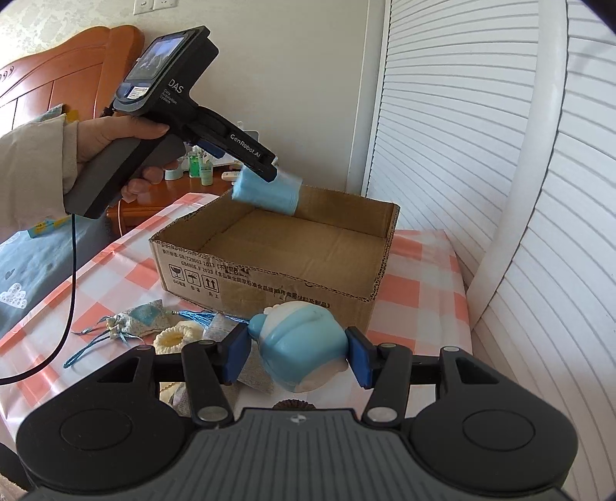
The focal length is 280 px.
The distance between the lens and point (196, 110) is 20.6 centimetres.
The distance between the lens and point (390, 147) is 78.7 centimetres.
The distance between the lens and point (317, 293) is 24.5 centimetres.
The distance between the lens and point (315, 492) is 3.6 centimetres.
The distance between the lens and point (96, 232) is 64.4 centimetres.
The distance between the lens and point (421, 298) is 35.2 centimetres.
